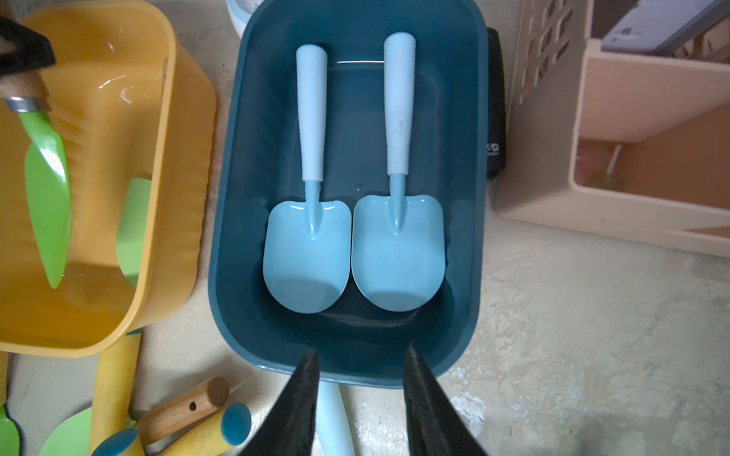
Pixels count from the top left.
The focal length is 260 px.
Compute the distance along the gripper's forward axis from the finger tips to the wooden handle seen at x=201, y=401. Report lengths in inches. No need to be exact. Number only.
2
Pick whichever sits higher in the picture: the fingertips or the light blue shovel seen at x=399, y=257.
the light blue shovel seen at x=399, y=257
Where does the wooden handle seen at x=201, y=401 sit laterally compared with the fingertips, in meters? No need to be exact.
left: 0.12
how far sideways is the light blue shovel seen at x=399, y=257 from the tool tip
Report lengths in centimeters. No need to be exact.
right: 3
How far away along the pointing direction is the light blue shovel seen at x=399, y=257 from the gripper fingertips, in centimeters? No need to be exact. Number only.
10
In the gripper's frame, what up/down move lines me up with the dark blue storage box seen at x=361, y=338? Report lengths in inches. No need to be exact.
down: 3
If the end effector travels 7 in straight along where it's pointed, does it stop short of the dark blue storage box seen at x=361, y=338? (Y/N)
N
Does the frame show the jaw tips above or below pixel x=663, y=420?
above
